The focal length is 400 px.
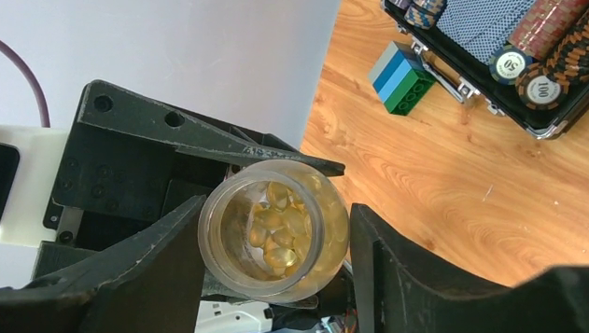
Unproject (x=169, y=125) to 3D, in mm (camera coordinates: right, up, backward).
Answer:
(-60, 20, -191)

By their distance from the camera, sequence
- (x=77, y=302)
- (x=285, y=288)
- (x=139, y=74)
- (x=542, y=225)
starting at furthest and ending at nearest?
1. (x=139, y=74)
2. (x=542, y=225)
3. (x=285, y=288)
4. (x=77, y=302)

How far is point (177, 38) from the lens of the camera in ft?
2.138

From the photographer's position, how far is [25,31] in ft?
1.825

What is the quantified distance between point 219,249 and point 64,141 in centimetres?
11.7

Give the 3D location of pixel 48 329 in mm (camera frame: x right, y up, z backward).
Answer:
(-33, -22, -54)

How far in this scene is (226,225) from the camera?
0.441 ft

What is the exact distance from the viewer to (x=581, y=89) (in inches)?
13.53

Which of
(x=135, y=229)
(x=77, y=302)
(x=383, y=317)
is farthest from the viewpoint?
(x=135, y=229)

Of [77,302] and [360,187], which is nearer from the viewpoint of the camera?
[77,302]

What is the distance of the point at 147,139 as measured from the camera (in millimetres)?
187

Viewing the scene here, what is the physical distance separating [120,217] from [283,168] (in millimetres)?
110

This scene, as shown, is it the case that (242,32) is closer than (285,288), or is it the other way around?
(285,288)

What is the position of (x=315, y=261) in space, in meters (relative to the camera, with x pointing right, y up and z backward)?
(0.006, -0.030, -0.126)

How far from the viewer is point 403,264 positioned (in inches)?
3.32

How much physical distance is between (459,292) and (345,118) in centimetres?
60.9

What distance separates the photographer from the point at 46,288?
6.8cm

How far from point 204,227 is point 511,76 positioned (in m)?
0.382

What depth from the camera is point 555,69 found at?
1.136 feet

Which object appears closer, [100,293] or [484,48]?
[100,293]

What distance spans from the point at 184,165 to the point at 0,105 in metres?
0.533

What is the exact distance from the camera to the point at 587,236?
356 millimetres

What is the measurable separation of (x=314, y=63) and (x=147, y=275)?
73.5 centimetres
